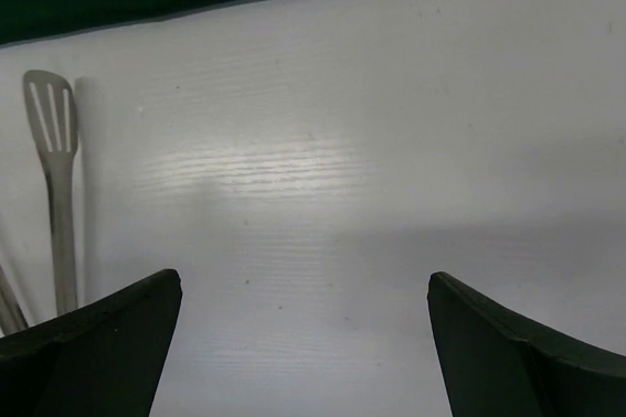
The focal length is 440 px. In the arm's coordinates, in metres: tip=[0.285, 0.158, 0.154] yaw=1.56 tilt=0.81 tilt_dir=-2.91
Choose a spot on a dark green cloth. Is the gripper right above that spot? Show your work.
Dark green cloth: at (18, 2)
Spot straight below the gripper: (365, 237)
Gap right in the picture: about -0.245 m
Gap up in the picture: about 0.164 m
Picture right, in the arm's axes = (cos(yaw), sin(yaw)) = (cos(1.56), sin(1.56)) = (0.011, 1.000)
Picture up, in the arm's axes = (-sin(yaw), cos(yaw)) = (-1.000, 0.011)
Move = gap right * picture right + gap up * picture up = -0.245 * (0.011, 1.000) + 0.164 * (-1.000, 0.011) = (-0.167, -0.243) m
Goal = tip + move = (0.285, 0.158) + (-0.167, -0.243) = (0.118, -0.085) m
Length of the move = sqrt((-0.167)^2 + (-0.243)^2) = 0.295 m
Lined up (within 0.02 m)? 0.295 >= 0.02, so no
